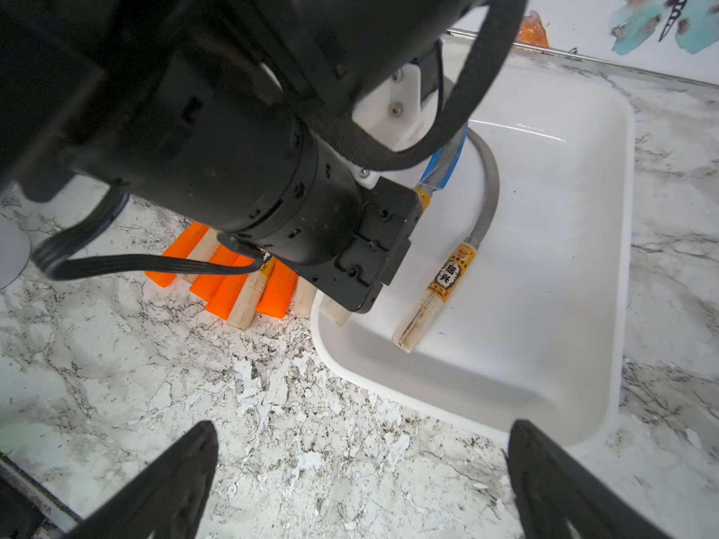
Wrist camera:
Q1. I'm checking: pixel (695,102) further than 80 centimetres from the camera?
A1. no

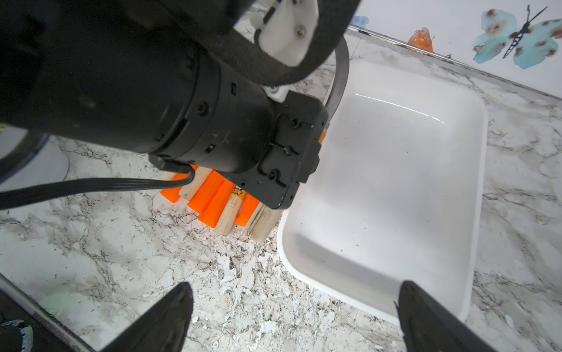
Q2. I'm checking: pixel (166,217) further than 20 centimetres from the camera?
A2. yes

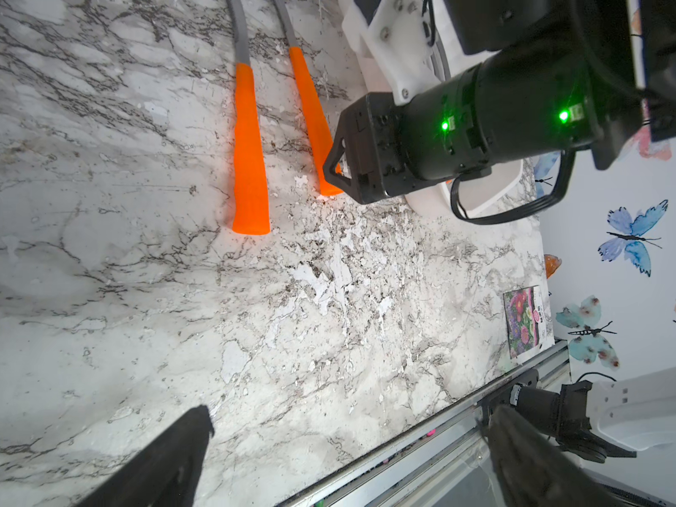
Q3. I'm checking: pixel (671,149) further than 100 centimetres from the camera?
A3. no

